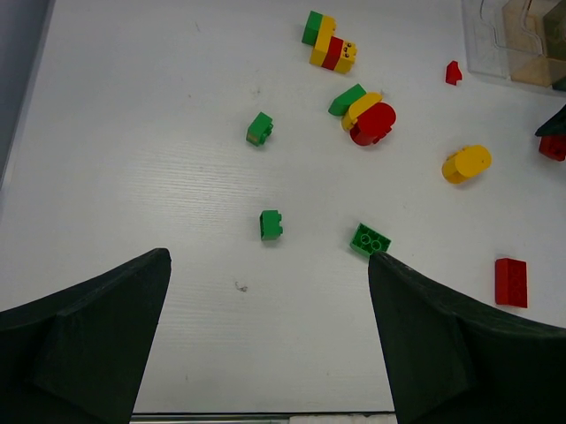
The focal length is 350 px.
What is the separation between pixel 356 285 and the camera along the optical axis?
443 mm

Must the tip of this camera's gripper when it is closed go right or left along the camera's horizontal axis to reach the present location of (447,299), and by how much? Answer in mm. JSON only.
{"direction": "right", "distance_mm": 50}

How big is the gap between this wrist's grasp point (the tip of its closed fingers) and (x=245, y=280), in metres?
0.281

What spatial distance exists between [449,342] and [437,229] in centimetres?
44.3

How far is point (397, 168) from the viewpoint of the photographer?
0.494 metres

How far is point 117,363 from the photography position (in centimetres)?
10.2

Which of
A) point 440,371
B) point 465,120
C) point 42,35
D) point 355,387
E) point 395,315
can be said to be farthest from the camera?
point 465,120

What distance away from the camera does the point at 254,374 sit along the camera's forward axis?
398 millimetres

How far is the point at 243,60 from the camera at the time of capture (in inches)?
19.47

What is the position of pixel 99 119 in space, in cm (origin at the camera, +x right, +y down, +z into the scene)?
(-23.1, -12.5, 43.9)

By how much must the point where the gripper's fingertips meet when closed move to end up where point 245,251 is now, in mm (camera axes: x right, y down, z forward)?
(-37, 25, 281)

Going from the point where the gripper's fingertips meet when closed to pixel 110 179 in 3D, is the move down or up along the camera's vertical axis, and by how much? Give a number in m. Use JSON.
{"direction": "up", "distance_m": 0.063}

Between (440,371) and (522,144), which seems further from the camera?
(522,144)

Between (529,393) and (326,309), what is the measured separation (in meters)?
0.382

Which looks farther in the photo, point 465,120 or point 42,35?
point 465,120

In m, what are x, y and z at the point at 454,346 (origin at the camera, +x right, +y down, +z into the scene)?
(0.039, 0.029, 0.075)

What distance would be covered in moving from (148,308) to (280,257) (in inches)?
12.39

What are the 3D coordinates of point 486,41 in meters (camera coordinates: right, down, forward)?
(0.354, -0.301, 0.582)

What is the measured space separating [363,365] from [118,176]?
1.251 ft

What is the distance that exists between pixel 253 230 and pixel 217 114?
0.551ft

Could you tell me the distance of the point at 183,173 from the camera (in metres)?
0.440

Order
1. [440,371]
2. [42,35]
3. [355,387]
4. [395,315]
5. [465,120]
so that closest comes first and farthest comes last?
[440,371] < [395,315] < [355,387] < [42,35] < [465,120]

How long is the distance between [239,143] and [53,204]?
23.7cm

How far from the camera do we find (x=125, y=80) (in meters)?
0.458

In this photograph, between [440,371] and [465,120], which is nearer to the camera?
[440,371]

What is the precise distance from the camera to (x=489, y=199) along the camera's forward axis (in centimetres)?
50.7

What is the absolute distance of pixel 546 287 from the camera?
48.8 cm
